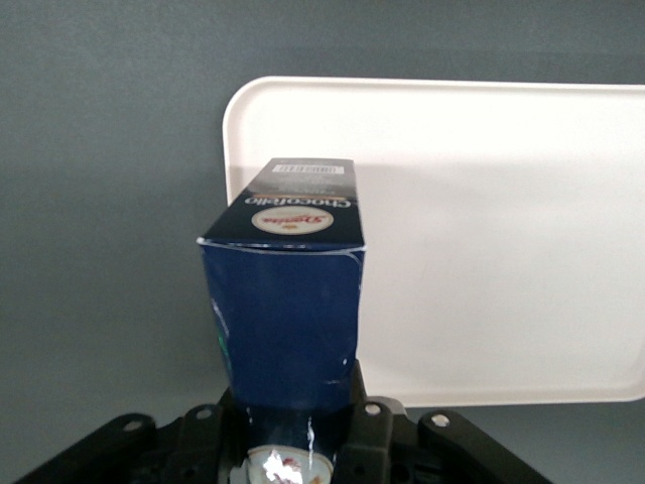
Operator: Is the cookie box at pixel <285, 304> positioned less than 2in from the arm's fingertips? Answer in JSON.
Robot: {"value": false}
